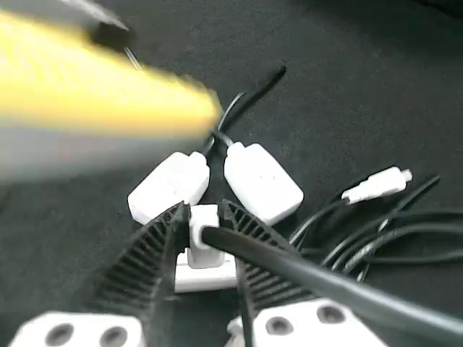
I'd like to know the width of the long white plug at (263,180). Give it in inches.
About 1.3 in

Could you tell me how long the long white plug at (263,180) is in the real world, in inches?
About 2.3 in

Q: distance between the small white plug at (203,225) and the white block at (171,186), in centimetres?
About 8.0 cm

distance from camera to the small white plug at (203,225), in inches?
About 4.7 in

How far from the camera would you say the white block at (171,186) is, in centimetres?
About 19.5 cm

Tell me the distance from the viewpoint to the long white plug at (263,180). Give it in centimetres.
About 19.9 cm

